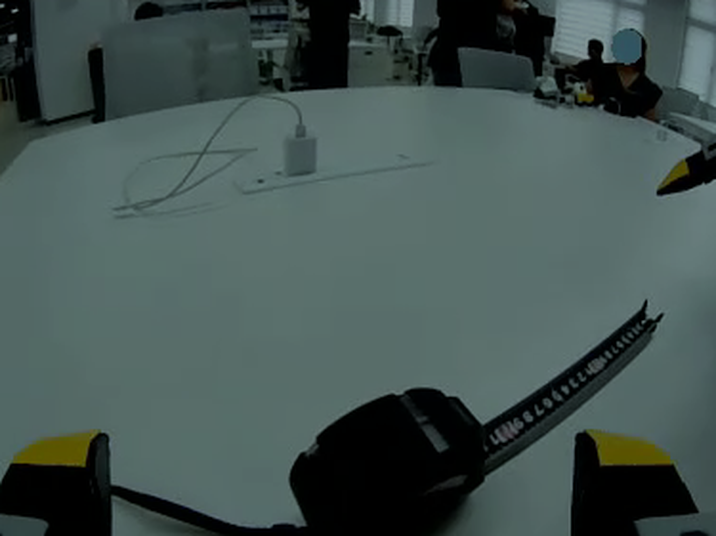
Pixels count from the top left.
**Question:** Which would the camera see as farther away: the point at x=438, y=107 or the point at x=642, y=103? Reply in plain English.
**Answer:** I'd go with the point at x=642, y=103.

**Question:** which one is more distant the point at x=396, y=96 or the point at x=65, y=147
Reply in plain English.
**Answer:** The point at x=396, y=96 is further.

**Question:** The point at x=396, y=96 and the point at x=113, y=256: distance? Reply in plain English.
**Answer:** About 91.5 cm, straight-line.

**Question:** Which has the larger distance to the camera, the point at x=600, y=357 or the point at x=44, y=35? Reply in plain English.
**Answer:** The more distant is the point at x=44, y=35.

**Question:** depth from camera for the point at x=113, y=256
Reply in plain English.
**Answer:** Maybe 36.4 cm.

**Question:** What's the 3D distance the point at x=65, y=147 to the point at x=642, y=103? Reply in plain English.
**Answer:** I'd say 217.2 cm.

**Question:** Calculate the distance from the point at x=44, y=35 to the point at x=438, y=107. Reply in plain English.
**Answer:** It's about 490.6 cm.

